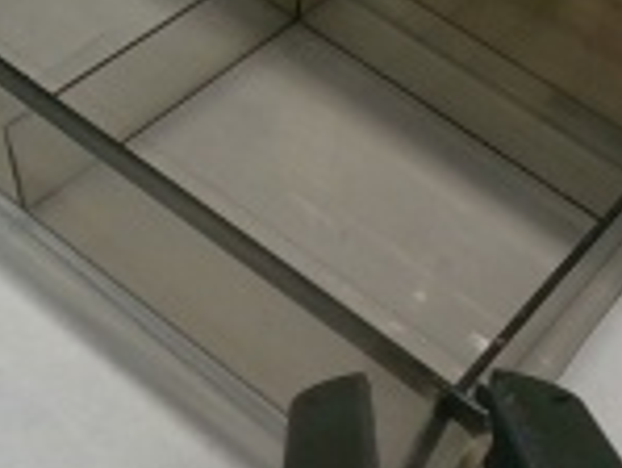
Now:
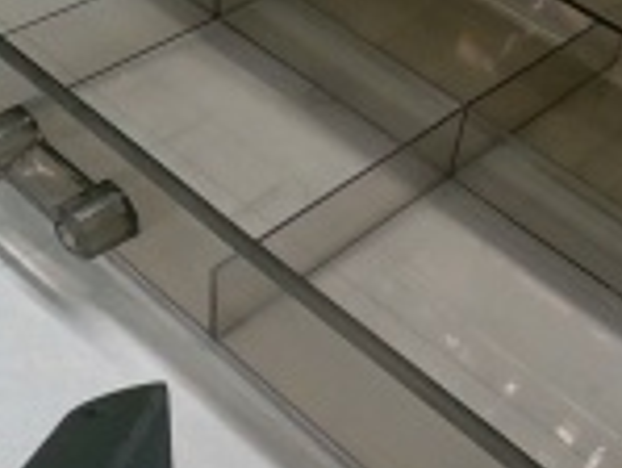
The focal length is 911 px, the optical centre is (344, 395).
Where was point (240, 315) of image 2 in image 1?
[50, 185]
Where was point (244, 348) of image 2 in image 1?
[62, 225]
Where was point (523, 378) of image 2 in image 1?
[377, 243]
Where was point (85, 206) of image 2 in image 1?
out of view
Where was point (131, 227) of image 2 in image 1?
out of view
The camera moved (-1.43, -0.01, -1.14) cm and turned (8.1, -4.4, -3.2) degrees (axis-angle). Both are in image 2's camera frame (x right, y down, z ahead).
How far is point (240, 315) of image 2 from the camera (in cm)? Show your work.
Match in image 1: (50, 185)
Lens distortion: small
With the camera's turn undone = (50, 185) rotated by (-8.1, 4.4, 3.2) degrees = (139, 307)
Shift in x = 139 - 240 = -101 px
Pixels from centre = 139 - 344 = -205 px
Depth = (focal length * move right - pixels from centre * move ahead) / shift = (911 * (-1.43) - (-205) * (-1.14)) / (-101) = (-1302.73 - 233.7) / (-101) = -1536.43 / (-101) = 15.2 cm
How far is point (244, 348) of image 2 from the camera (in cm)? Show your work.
Match in image 1: (62, 225)
Lens distortion: small
With the camera's turn undone = (62, 225) rotated by (-8.1, 4.4, 3.2) degrees = (147, 345)
Shift in x = 147 - 244 = -97 px
Pixels from centre = 147 - 344 = -197 px
Depth = (focal length * move right - pixels from centre * move ahead) / shift = (911 * (-1.43) - (-197) * (-1.14)) / (-97) = (-1302.73 - 224.58) / (-97) = -1527.31 / (-97) = 15.7 cm
